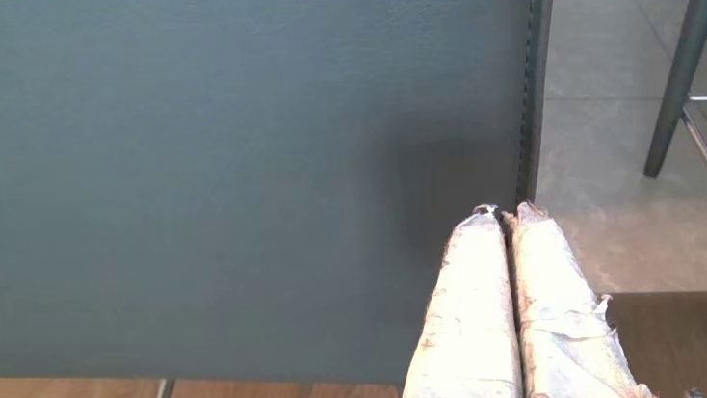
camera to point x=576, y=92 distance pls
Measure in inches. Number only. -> 54.9
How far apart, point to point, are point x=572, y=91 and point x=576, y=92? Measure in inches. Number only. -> 0.4
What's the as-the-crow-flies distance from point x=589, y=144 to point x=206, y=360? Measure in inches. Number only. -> 45.3
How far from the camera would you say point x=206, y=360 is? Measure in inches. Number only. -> 9.3
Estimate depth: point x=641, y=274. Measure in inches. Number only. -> 37.4
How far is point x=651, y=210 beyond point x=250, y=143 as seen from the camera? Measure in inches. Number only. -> 35.1
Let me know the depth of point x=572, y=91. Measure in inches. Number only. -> 55.2
